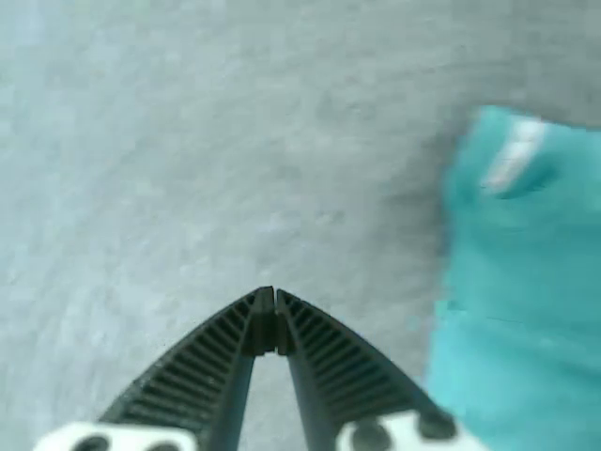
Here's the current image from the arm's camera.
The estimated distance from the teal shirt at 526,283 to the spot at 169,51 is 9.9 inches.
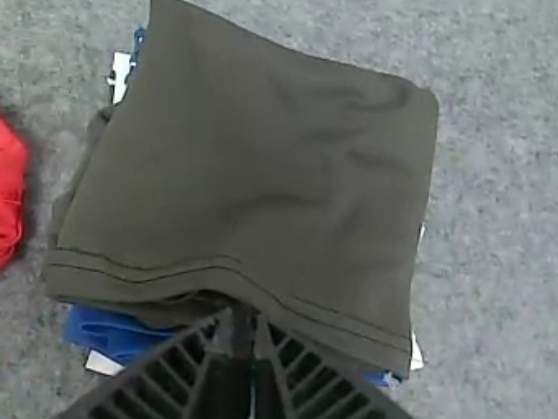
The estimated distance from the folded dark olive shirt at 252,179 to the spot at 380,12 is 7.5 inches.
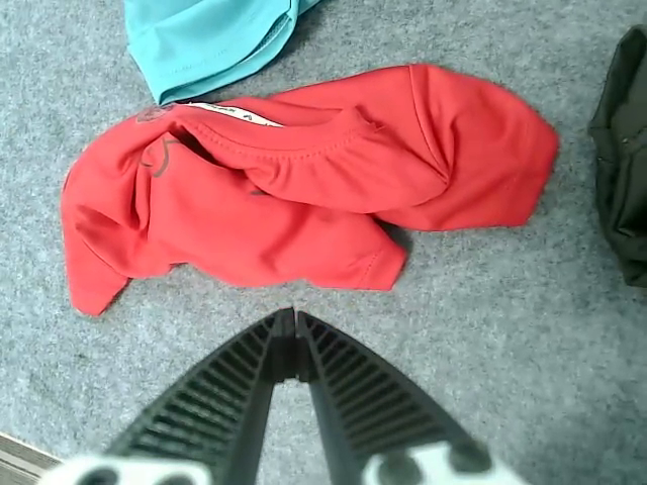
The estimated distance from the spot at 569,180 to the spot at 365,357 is 7.5 inches.
